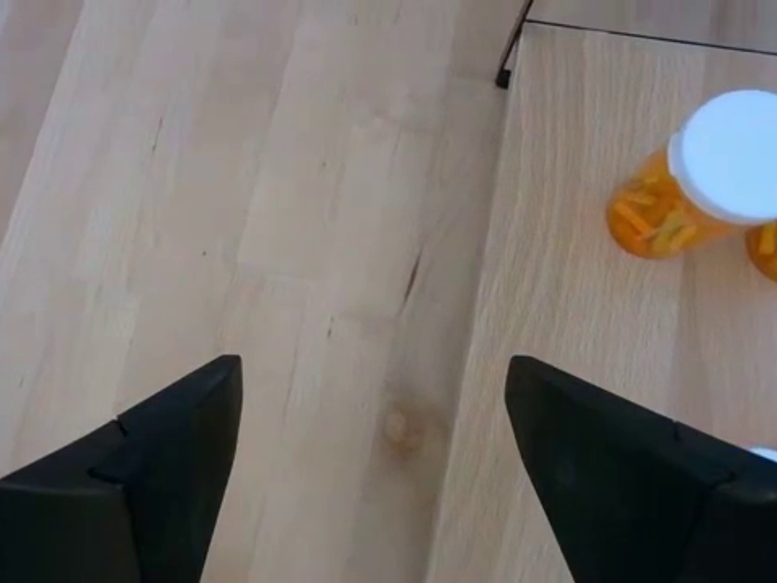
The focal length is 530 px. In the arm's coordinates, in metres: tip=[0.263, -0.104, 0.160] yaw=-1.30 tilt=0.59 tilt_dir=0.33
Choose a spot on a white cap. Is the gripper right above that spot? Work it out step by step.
White cap: at (709, 178)
Where the gripper would land: (358, 411)
Gap right in the picture ≈ 0.115 m
Gap up in the picture ≈ 0.071 m
Picture right, in the arm's axes = (cos(yaw), sin(yaw)) = (cos(-1.30), sin(-1.30)) = (0.267, -0.964)
Picture up, in the arm's axes = (-sin(yaw), cos(yaw)) = (0.964, 0.267)
Move = gap right * picture right + gap up * picture up = 0.115 * (0.267, -0.964) + 0.071 * (0.964, 0.267) = (0.099, -0.092) m
Target = tip + move = (0.263, -0.104) + (0.099, -0.092) = (0.362, -0.196) m
Distance to move = sqrt(0.099^2 + (-0.092)^2) = 0.135 m
Lined up (within 0.02 m)? 0.135 >= 0.02, so no
